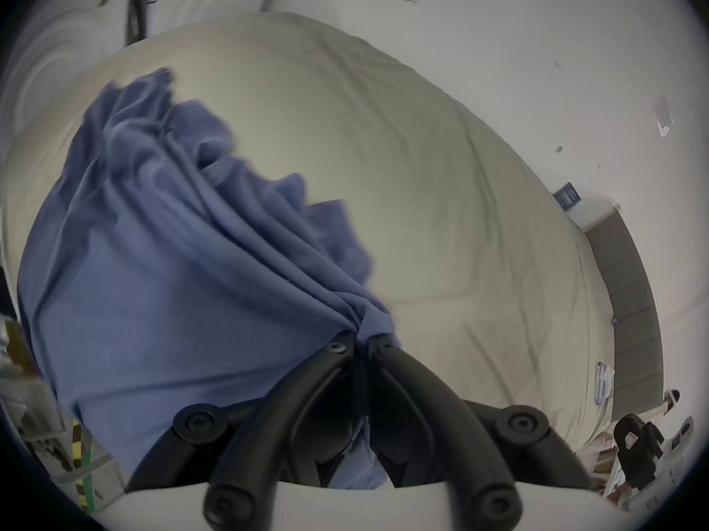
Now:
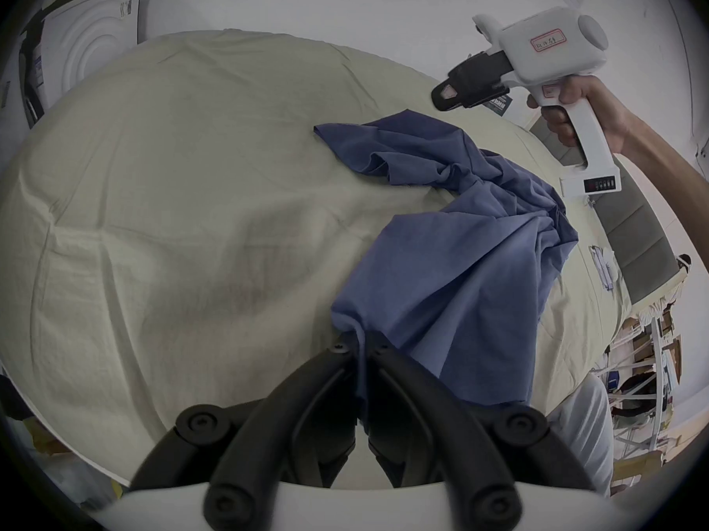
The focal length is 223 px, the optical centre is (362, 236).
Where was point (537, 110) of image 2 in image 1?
[601, 216]
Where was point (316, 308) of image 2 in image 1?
hidden
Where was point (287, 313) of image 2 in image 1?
hidden
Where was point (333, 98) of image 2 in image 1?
[463, 189]
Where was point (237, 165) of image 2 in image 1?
[397, 261]
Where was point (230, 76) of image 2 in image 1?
[374, 117]
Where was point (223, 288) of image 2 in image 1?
hidden
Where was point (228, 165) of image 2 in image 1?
[389, 257]
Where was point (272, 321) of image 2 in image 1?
hidden
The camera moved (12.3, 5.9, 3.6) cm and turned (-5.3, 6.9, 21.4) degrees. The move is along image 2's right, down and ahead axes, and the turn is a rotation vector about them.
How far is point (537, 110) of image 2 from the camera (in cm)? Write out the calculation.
Same point in image 1: (601, 216)
Lens distortion: too large to triangulate
Estimated depth ≈ 94.0 cm
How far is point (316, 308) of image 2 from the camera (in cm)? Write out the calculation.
Same point in image 1: hidden, so can't triangulate
Estimated depth ≈ 13.5 cm
